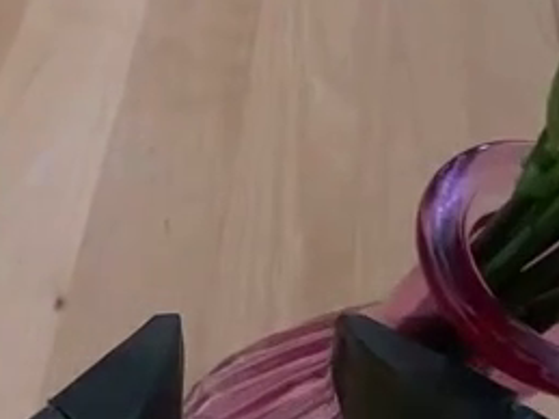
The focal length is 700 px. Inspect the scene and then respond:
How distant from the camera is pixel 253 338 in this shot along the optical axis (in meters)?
0.231

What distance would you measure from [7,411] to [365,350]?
0.468 ft

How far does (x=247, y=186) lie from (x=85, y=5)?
0.109 metres

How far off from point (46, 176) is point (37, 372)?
2.87 inches

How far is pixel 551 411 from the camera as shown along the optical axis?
9.64 inches

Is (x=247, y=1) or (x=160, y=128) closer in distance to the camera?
(x=160, y=128)

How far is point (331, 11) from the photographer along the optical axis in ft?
1.062

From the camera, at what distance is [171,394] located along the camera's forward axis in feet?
0.279

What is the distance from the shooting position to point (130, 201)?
24.6cm

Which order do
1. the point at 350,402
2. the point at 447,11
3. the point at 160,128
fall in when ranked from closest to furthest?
the point at 350,402 → the point at 160,128 → the point at 447,11

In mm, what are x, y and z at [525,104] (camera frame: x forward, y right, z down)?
(321, 106, -45)

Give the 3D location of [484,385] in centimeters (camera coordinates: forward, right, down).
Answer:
(8.2, 2.3, 2.0)

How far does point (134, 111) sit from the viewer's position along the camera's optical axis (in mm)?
268

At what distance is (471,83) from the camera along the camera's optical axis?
32.1 cm

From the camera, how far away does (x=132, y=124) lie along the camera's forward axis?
264 millimetres

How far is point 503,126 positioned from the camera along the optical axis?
31.1 cm

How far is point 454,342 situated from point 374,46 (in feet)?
0.766

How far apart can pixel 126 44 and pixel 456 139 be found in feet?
0.464

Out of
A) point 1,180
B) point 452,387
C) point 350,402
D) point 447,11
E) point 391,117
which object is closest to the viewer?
point 452,387

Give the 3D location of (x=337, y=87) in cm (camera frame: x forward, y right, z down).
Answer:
(30.0, 2.3, -5.1)

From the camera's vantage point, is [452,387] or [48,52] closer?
[452,387]

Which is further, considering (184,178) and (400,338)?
(184,178)

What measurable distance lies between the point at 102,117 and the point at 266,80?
71mm
